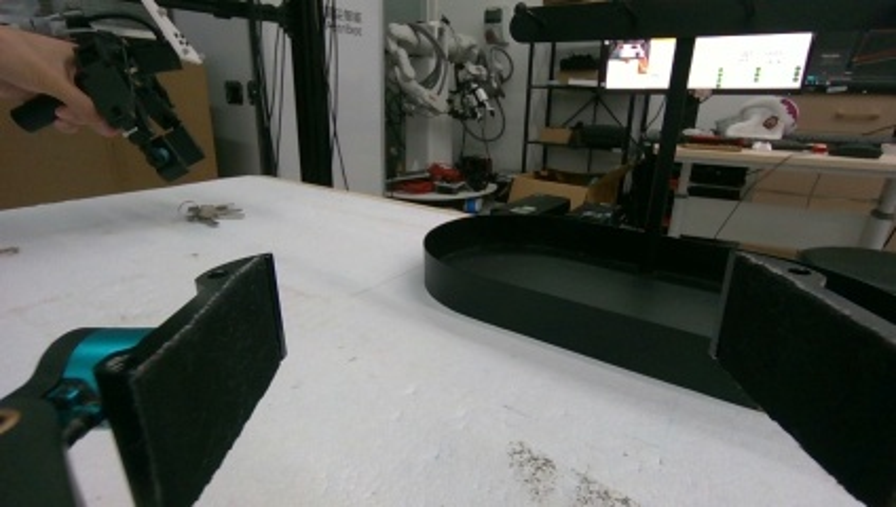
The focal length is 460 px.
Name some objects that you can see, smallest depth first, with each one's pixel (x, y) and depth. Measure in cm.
1. white desk: [383, 393]; 21.5 cm
2. black oval tray: [635, 301]; 31.4 cm
3. bunch of keys: [195, 212]; 49.7 cm
4. computer monitor: [761, 62]; 138.0 cm
5. white desk: [873, 229]; 141.1 cm
6. computer monitor: [630, 64]; 154.2 cm
7. cardboard box: [49, 165]; 165.5 cm
8. computer monitor: [856, 62]; 170.1 cm
9. cardboard box: [525, 184]; 263.0 cm
10. white desk: [470, 201]; 295.7 cm
11. cardboard box: [548, 134]; 297.2 cm
12. black metal shelf: [550, 85]; 298.6 cm
13. cardboard box: [565, 77]; 306.4 cm

